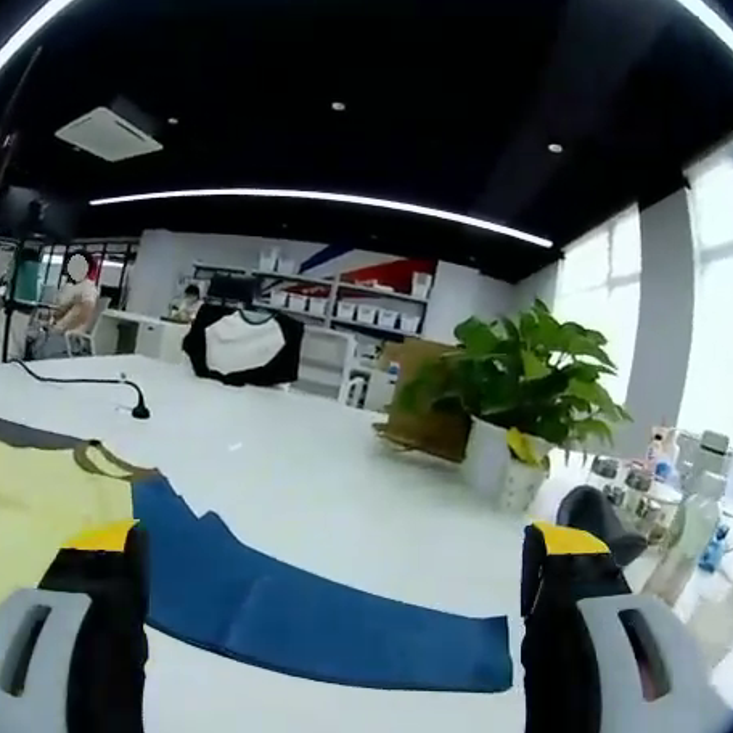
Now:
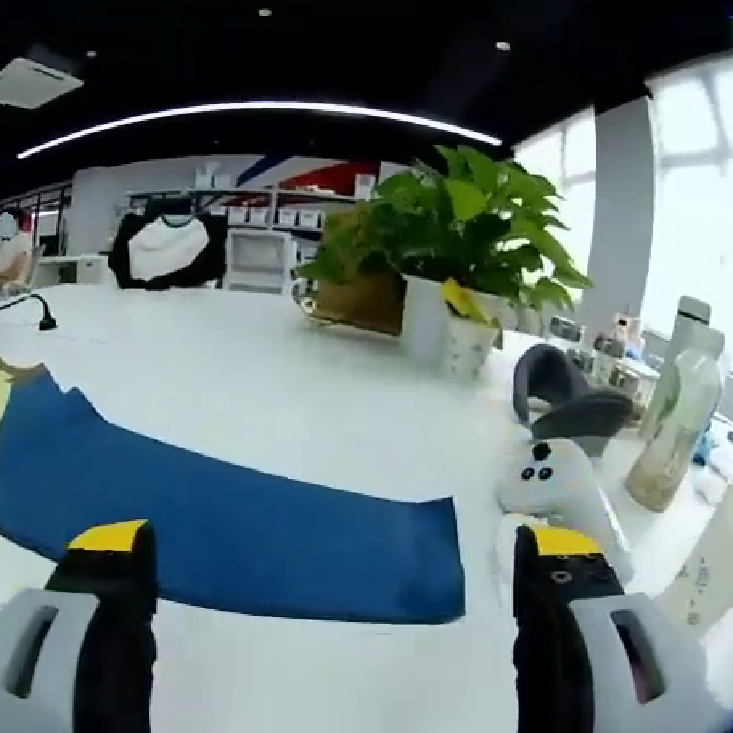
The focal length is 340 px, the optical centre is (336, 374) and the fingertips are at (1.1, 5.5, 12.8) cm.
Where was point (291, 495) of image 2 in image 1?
[377, 607]
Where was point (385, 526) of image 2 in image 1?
[450, 632]
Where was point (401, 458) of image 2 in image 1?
[467, 585]
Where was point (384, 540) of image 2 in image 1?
[448, 641]
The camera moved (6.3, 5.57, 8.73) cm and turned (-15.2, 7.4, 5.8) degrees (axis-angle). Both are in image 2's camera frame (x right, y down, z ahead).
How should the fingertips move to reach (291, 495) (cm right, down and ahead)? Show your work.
Match in image 1: (377, 607)
Lens distortion: too large to triangulate
Estimated depth: about 19.7 cm
Right of the camera: about -2.7 cm
Down from the camera: about 7.4 cm
Offset = (right, down, depth) - fingertips = (-2.7, 7.4, 19.7) - (1.1, 5.5, 12.8) = (-3.8, 1.9, 6.9) cm
Between the fingers? no
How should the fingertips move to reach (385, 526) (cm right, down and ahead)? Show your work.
Match in image 1: (450, 632)
Lens distortion: too large to triangulate
Estimated depth: about 18.1 cm
Right of the camera: about 2.9 cm
Down from the camera: about 8.8 cm
Offset = (right, down, depth) - fingertips = (2.9, 8.8, 18.1) - (1.1, 5.5, 12.8) = (1.8, 3.3, 5.3) cm
Between the fingers? no
